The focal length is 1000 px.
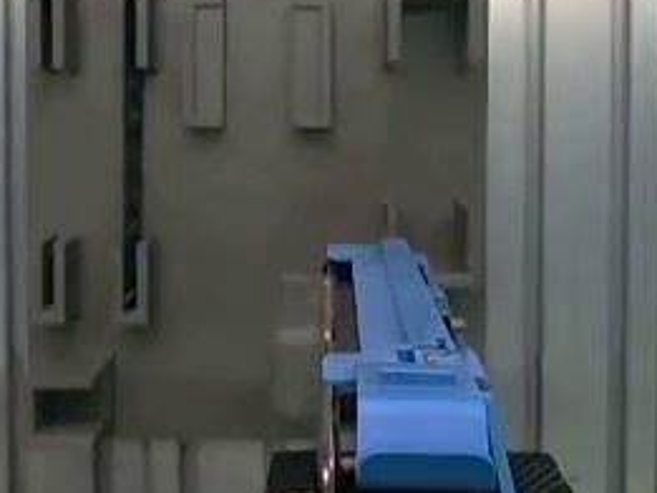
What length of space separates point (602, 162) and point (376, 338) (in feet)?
1.02

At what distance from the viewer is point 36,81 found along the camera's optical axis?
0.45 m

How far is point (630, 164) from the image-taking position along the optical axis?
46.0 cm

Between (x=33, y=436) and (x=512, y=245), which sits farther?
(x=512, y=245)

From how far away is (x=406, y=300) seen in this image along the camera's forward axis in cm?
20.7

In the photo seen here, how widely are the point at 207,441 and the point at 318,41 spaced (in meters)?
0.19

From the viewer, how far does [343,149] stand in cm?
44.8

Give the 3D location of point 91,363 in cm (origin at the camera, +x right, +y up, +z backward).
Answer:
(-10.3, -5.0, -44.9)

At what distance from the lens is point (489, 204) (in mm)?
463

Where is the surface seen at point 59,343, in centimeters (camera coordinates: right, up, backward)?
(-12.2, -4.3, -46.4)

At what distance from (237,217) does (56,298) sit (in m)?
0.09

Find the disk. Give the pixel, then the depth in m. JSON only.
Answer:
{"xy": [414, 418], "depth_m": 0.138}

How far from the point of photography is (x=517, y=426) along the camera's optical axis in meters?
0.48

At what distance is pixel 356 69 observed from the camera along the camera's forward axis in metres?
0.44

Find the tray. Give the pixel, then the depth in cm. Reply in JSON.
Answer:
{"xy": [260, 189], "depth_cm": 45.1}

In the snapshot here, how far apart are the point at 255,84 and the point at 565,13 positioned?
0.479 ft

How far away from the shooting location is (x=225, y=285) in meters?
0.46
